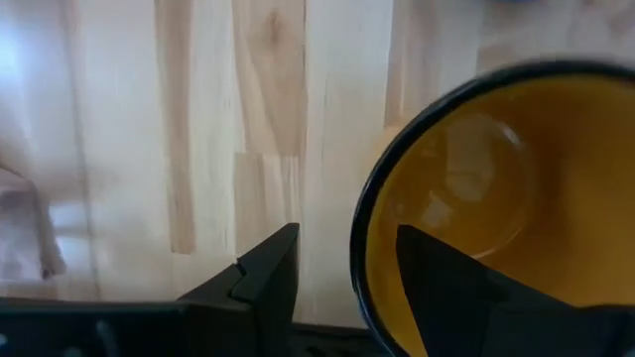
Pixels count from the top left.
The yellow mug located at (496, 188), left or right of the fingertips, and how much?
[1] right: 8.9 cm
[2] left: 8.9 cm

[1] right: 8.9 cm

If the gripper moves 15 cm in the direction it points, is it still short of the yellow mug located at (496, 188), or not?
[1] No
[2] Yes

[1] No

